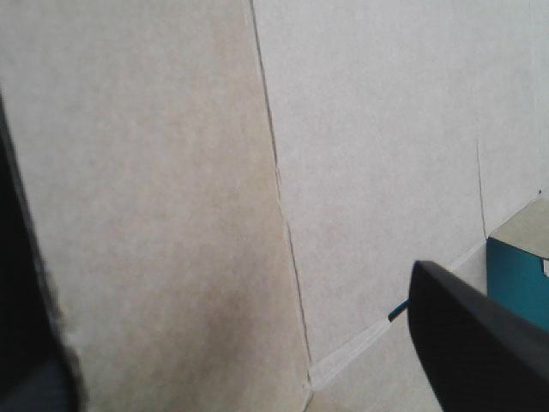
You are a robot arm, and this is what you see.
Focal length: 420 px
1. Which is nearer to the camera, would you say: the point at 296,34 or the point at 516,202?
point at 296,34
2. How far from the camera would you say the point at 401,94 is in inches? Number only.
8.4
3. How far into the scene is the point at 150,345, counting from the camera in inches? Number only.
4.6
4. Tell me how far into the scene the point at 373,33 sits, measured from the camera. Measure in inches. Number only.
7.7
